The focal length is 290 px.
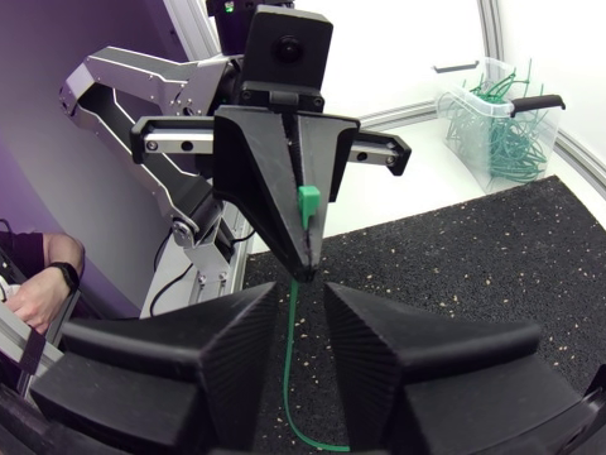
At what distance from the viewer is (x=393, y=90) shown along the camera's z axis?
0.655m

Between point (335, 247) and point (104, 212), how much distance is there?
140.7 centimetres

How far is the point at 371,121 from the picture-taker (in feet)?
2.234

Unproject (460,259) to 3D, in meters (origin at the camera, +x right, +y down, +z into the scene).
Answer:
(0.211, 0.045, 0.344)

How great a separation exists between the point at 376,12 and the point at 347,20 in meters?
0.076

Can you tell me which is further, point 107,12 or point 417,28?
point 107,12

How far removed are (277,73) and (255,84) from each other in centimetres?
1.3

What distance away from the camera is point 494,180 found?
15.67 inches

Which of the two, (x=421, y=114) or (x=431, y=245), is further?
(x=421, y=114)

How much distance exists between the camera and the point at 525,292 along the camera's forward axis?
27.0 centimetres

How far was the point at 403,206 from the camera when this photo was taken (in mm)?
469

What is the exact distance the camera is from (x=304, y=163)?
11.4 centimetres

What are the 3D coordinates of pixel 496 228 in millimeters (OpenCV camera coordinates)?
(285, 4, 354)

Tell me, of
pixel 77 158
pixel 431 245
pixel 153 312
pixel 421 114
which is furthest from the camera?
pixel 77 158

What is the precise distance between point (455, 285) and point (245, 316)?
331mm

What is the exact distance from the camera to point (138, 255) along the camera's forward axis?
4.892 feet

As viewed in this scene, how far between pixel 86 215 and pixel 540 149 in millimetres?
1717

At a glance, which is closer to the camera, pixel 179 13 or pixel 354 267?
pixel 354 267

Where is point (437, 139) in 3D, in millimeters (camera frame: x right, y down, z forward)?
(309, -199, 586)

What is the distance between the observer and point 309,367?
0.309 metres

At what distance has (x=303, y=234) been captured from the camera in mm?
99

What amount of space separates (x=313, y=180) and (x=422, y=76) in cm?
70.2

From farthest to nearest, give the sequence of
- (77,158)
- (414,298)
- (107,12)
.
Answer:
1. (107,12)
2. (77,158)
3. (414,298)
